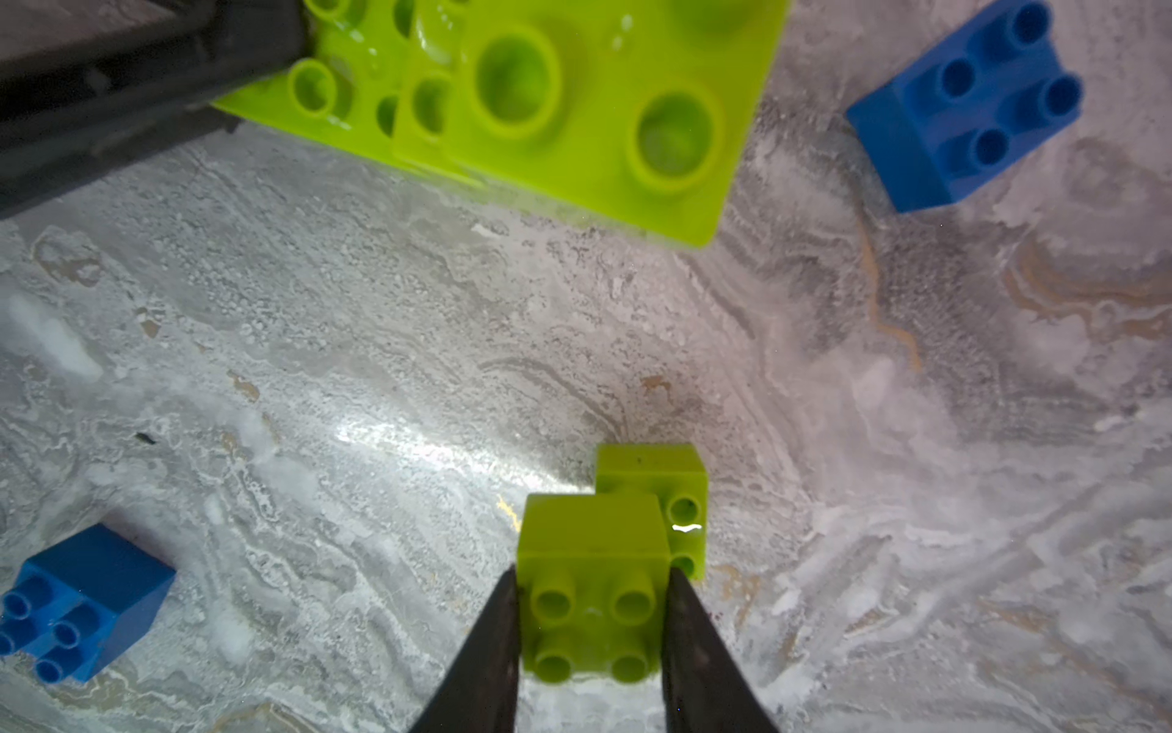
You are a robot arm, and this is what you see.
1. i need the depth for the square green brick at (592,551)
I need it in centimetres. Leave out the unit.
8.6
2. Edge to edge, how wide is the square green brick at (592,551) (centimetres)? Leave out the unit.
3.1
